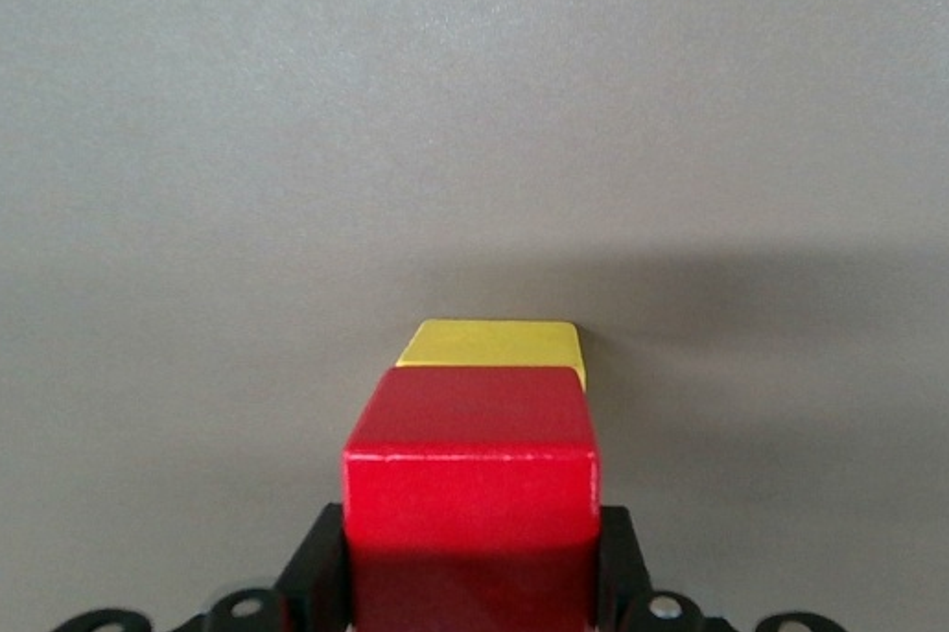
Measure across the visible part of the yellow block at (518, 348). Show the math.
Real size ≈ 5.0 cm
Opposite edges: (415, 335), (581, 357)
Size in pixels = √((581 - 415)² + (357 - 335)²) = 167 px
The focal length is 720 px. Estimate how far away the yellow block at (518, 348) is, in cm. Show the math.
Depth = focal length · real size / size in pixels = 720 · 5.0 / 167 = 21.6 cm
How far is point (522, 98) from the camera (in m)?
0.219
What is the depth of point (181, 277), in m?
0.233
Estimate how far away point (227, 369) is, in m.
0.239
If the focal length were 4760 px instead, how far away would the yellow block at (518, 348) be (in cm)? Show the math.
Depth = focal length · real size / size in pixels = 4760 · 5.0 / 167 = 142.5 cm
